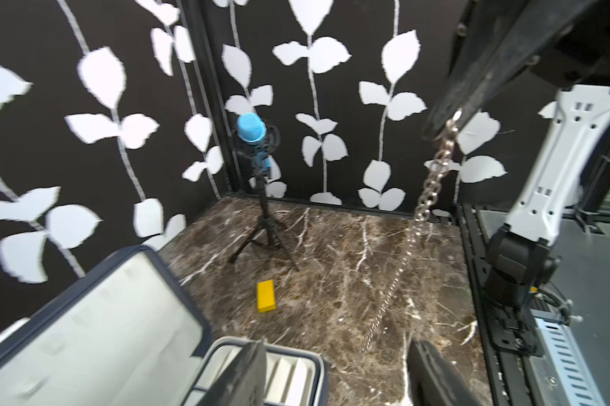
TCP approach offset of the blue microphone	421 mm
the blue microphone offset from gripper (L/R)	left by 158 mm
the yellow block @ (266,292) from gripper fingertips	430 mm
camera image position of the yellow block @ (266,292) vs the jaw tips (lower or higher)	higher
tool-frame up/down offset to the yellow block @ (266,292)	down by 269 mm
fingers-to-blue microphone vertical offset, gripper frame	up by 3 mm
